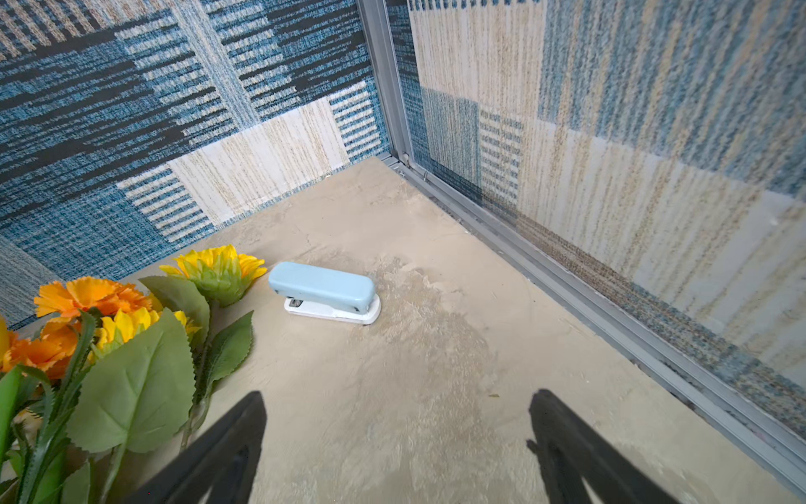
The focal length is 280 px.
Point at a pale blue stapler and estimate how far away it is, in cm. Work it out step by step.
Position in the image: (325, 292)
Edge pixels: (320, 318), (328, 269)
Apparent size = sqrt((328 - 320)**2 + (318 - 269)**2) = 50 px
Actual size ~ 5.0 cm
Distance from the camera = focal length * actual size / apparent size = 280 * 5.0 / 50 = 28.0 cm
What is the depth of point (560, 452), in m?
0.081
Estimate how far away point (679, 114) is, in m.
0.172
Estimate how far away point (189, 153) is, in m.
0.417
